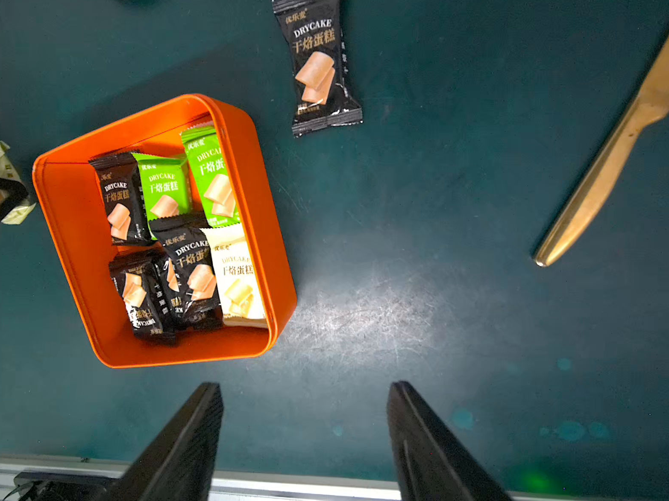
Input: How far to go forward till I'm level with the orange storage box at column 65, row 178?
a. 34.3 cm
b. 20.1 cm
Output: b.
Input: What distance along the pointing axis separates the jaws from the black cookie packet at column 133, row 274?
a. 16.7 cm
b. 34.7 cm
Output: a.
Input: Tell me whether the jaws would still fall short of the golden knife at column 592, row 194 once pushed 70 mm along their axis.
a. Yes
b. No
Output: a.
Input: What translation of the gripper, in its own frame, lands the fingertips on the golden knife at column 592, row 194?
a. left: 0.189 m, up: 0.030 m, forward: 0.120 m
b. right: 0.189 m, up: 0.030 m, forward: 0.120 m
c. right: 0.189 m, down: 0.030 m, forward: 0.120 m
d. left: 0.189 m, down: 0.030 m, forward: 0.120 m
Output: b.
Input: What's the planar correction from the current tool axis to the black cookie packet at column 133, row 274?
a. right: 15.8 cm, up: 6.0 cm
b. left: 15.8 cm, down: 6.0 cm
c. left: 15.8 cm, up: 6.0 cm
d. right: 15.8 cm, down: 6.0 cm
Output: b.
